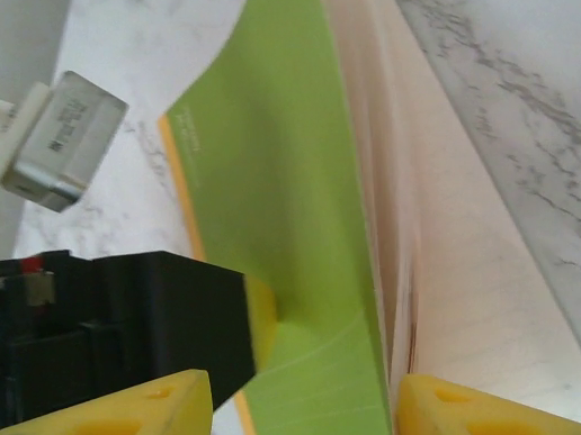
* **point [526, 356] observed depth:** 132 mm.
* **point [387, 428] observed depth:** 149 mm.
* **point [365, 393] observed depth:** 159 mm.
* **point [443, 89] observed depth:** 153 mm.
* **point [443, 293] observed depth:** 150 mm.
